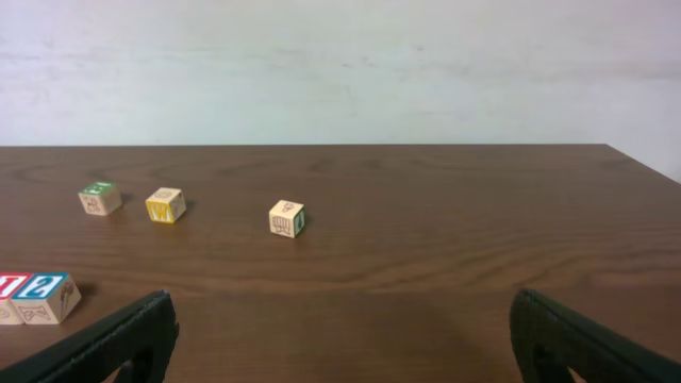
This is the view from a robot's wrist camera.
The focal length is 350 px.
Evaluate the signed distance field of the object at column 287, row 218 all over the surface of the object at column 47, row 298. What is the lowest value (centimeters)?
18
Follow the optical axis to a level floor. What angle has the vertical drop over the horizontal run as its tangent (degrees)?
31
